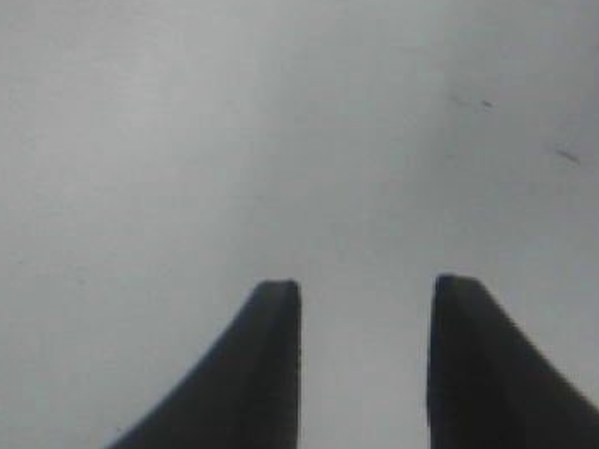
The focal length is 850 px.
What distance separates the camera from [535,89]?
7.15 inches

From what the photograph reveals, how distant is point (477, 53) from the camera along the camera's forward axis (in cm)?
18.1

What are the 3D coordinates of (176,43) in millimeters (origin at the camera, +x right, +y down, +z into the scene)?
(-27, -40, 187)

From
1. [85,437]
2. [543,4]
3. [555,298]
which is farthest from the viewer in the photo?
[85,437]

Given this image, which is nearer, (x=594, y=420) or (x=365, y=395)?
(x=594, y=420)

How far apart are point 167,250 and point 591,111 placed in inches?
4.00

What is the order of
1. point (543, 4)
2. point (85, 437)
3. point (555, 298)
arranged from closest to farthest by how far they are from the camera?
point (543, 4) < point (555, 298) < point (85, 437)

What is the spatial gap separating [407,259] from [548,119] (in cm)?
4.5

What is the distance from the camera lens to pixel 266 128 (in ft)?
0.625

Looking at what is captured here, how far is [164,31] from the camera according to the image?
7.33 inches

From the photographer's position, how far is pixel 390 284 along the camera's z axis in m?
0.199

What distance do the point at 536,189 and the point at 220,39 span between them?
7.8cm

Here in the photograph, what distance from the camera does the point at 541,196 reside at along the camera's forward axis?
0.620 ft

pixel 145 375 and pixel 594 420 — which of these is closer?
pixel 594 420

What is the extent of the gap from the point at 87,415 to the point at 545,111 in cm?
13.1

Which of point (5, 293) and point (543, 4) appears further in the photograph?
point (5, 293)

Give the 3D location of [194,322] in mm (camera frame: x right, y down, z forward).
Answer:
(-24, 23, 208)

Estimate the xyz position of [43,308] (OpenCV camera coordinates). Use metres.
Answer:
(-0.060, 0.019, 0.211)

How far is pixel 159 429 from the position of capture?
83mm

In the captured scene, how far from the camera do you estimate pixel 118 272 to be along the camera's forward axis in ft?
0.675

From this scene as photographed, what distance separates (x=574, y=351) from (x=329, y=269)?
6.0 centimetres

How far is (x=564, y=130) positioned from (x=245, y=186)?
0.073 meters

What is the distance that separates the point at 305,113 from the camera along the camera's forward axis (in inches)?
7.43
